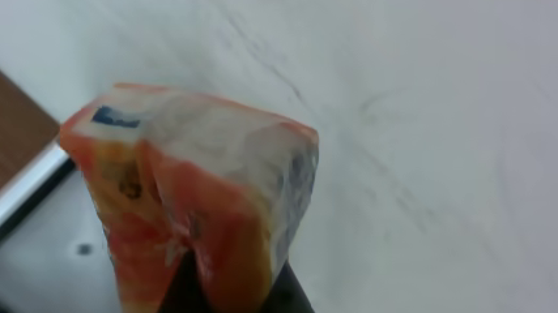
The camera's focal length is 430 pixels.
I want to know how far the orange packet at pixel <190, 206> is from the camera. (in inches) Digits only.
Answer:
3.0
How far does the camera sit from the spot at <546, 245> (inches)? Digits only.
Answer:
7.0
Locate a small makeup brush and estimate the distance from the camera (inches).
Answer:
Not in frame
